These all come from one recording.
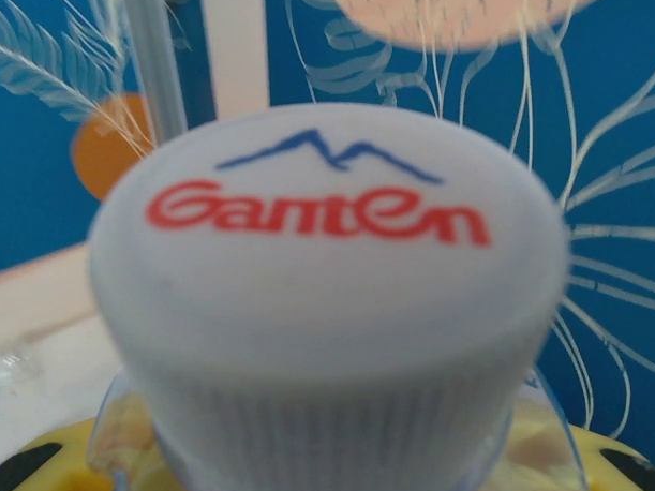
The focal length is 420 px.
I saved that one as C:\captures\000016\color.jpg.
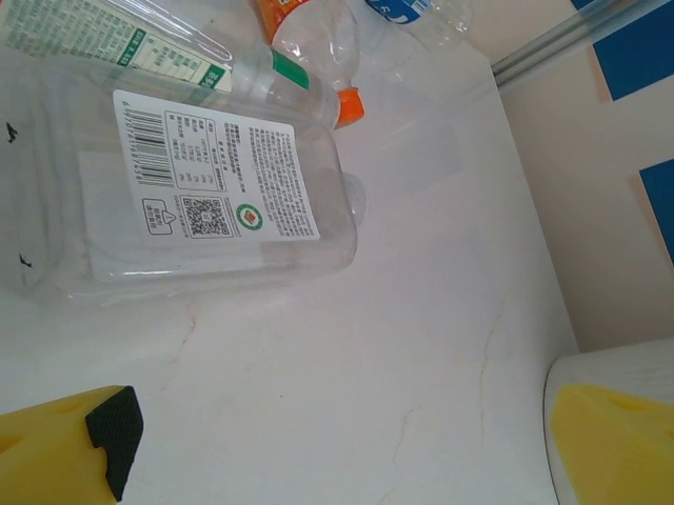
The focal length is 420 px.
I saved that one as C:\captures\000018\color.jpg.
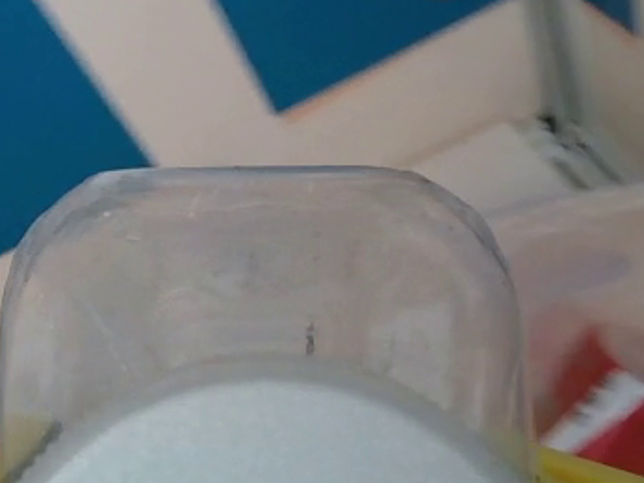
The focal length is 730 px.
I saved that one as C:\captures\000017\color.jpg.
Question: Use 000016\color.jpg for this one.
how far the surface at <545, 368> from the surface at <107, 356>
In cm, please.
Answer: 56.8 centimeters

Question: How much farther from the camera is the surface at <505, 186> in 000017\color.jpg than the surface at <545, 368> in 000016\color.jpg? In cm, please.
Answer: 45.3 centimeters

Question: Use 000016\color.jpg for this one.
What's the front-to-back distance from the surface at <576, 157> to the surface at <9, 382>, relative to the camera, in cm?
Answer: 34.6 centimeters

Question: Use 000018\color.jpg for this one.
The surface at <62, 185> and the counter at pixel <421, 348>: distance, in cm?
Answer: 25.8 centimeters

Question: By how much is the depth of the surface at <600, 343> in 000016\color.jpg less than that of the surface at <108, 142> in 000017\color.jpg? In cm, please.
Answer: 44.3 centimeters

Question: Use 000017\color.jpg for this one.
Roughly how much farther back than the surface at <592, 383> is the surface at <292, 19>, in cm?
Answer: 35.7 centimeters

